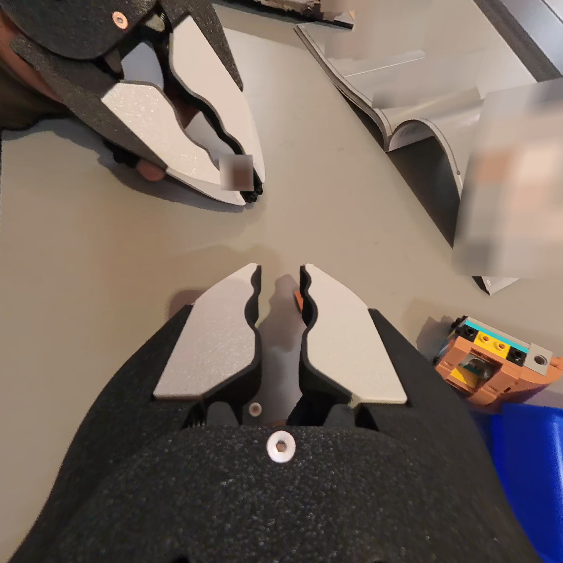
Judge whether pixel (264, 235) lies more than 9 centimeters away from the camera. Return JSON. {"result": true}
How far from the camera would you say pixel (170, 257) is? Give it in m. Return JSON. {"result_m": 0.176}
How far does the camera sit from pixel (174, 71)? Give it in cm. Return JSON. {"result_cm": 13.1}
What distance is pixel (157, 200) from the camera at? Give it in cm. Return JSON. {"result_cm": 18.8}
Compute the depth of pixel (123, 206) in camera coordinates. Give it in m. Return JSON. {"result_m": 0.183}
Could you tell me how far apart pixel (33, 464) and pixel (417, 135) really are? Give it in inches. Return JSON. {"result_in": 14.8}
